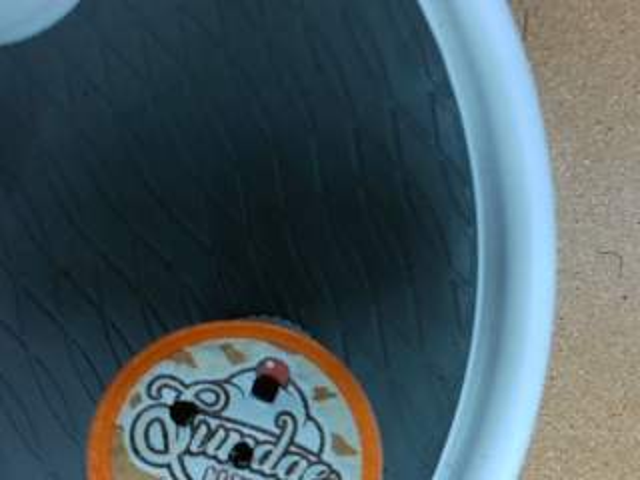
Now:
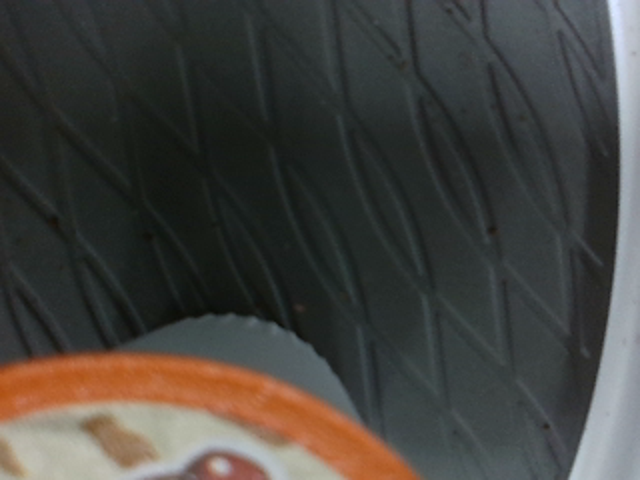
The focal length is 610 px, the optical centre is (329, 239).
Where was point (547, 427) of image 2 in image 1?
[443, 378]
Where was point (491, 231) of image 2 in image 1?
[408, 268]
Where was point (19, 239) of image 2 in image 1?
[150, 275]
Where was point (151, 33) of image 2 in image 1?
[222, 165]
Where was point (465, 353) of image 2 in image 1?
[395, 337]
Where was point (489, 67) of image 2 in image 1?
[403, 180]
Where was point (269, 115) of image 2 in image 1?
[285, 207]
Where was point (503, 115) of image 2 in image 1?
[412, 205]
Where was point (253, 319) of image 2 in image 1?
[276, 317]
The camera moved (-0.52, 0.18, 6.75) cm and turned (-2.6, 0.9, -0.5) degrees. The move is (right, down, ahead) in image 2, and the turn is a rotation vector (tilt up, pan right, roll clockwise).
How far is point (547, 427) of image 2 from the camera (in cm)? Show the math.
Match in image 1: (443, 378)
Lens distortion: small
Corrected for the turn = (443, 378) rotated by (2.6, -0.9, 0.5) degrees = (431, 350)
Shift in x = 431 - 547 = -116 px
Pixels from centre = 431 - 329 = 102 px
Depth = (focal length · move right - pixels from centre · move ahead) / shift = (610 · (-0.52) - 102 · 6.75) / (-116) = (-317.2 - 688.5) / (-116) = -1005.7 / (-116) = 8.7 cm
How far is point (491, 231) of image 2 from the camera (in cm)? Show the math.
Match in image 1: (408, 268)
Lens distortion: small
Corrected for the turn = (408, 268) rotated by (2.6, -0.9, 0.5) degrees = (398, 241)
Shift in x = 398 - 491 = -93 px
Pixels from centre = 398 - 329 = 69 px
Depth = (focal length · move right - pixels from centre · move ahead) / shift = (610 · (-0.52) - 69 · 6.75) / (-93) = (-317.2 - 465.75) / (-93) = -782.95 / (-93) = 8.4 cm
